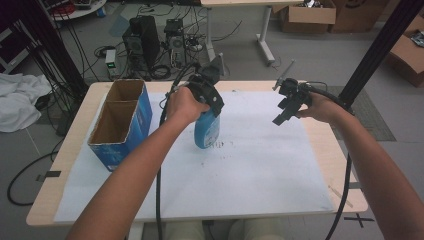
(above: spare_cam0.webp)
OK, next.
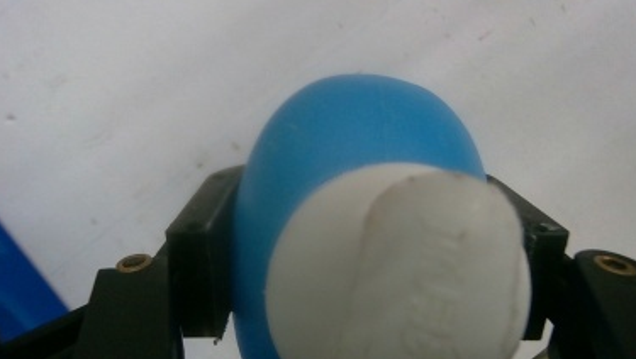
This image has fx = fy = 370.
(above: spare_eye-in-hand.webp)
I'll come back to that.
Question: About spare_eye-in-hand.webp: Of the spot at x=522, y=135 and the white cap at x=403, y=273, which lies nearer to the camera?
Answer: That would be the white cap at x=403, y=273.

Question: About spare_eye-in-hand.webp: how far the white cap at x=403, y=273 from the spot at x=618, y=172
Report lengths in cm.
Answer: About 33.9 centimetres.

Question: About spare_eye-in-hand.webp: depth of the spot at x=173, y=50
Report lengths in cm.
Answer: The camera is 28.2 centimetres from the spot at x=173, y=50.

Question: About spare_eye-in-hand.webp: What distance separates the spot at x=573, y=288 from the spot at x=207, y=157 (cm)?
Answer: About 25.6 centimetres, straight-line.

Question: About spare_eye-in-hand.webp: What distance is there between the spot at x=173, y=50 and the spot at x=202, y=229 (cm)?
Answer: 25.1 centimetres or so.

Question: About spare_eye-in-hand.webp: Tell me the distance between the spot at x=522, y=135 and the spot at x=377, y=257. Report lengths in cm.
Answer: 29.0 centimetres

